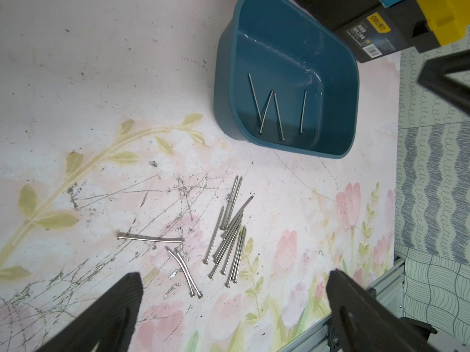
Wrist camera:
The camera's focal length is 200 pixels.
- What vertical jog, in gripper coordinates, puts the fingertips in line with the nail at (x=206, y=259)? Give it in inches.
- down 5.2 inches
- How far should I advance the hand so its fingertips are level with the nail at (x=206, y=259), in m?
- about 0.126 metres
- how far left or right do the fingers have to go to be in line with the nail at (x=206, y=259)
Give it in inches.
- left 1.5 inches
